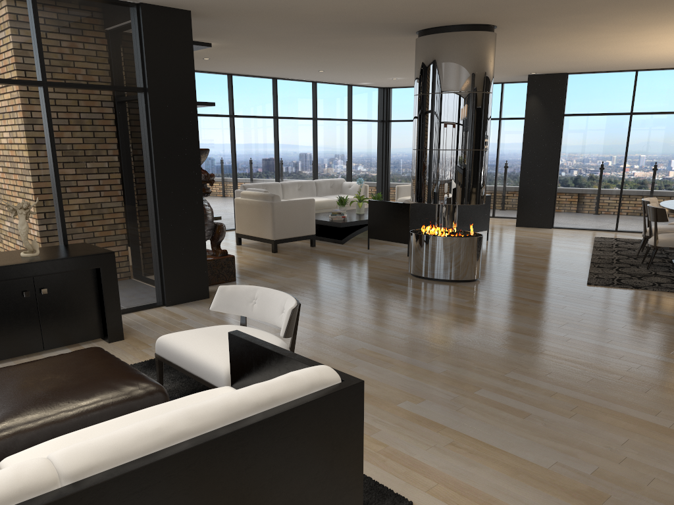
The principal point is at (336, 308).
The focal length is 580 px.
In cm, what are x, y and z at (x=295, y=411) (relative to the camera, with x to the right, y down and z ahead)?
(-13, 33, 187)

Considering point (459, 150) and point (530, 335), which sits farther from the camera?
point (459, 150)

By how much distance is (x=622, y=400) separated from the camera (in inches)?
144

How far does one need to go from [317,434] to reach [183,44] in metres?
4.64

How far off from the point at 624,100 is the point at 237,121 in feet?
22.2

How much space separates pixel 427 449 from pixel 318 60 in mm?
7067

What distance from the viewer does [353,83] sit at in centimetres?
1186

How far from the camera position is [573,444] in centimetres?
312

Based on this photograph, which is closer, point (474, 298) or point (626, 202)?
point (474, 298)

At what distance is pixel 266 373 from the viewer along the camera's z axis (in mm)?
2436

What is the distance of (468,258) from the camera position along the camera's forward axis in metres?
6.64

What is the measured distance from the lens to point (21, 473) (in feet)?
4.62

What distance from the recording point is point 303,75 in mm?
10553

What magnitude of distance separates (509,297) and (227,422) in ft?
15.9

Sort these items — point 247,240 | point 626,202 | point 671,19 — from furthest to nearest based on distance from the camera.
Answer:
1. point 626,202
2. point 247,240
3. point 671,19

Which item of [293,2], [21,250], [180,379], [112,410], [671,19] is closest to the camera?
[112,410]

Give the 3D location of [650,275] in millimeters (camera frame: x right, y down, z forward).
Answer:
(3779, -397, 7000)

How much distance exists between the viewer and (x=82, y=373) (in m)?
2.84

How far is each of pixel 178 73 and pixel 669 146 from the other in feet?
27.7

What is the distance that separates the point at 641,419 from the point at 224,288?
2659 millimetres

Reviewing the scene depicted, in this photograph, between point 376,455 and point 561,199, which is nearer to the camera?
point 376,455

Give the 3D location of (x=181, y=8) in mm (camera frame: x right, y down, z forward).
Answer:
(-1404, -2707, 5239)

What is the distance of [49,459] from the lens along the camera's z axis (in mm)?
1485
